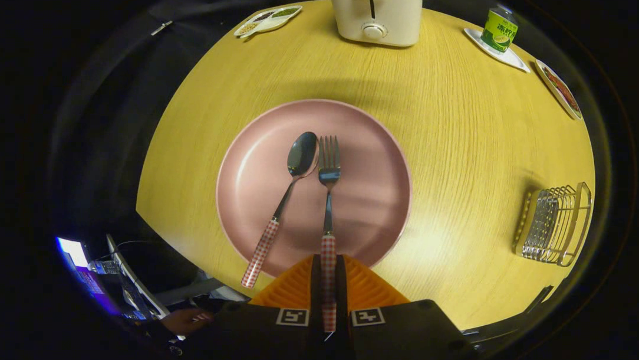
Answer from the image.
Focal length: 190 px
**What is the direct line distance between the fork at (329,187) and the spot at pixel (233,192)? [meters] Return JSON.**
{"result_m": 0.112}

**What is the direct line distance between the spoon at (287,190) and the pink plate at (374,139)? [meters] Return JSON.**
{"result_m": 0.107}

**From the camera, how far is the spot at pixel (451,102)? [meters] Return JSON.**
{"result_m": 0.179}

